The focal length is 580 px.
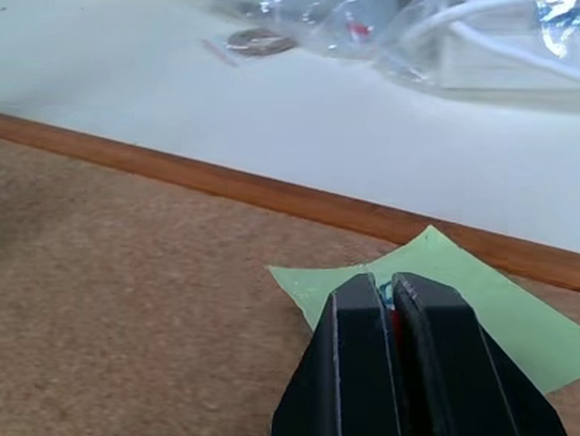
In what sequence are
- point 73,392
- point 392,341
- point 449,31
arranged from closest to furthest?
point 392,341 → point 73,392 → point 449,31

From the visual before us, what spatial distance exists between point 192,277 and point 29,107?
7.55 inches

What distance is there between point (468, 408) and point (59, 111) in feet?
1.03

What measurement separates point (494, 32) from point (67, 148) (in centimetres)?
22.2

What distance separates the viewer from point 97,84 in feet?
1.17

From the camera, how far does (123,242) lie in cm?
22.0

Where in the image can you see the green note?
(520, 319)

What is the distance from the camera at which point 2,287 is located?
0.660 ft

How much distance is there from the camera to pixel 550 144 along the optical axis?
0.894ft

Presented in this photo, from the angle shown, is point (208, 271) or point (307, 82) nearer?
point (208, 271)

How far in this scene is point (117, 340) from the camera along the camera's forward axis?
0.18m

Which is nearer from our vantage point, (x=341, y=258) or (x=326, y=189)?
(x=341, y=258)

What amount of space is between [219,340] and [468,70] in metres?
0.21

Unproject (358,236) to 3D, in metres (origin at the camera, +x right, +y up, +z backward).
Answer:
(0.026, -0.007, -0.216)

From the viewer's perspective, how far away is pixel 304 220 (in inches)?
8.88

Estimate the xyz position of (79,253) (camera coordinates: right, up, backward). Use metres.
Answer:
(-0.077, -0.013, -0.215)

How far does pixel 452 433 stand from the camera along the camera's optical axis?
58 mm

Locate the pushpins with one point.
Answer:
(390,302)

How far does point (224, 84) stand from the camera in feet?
1.15
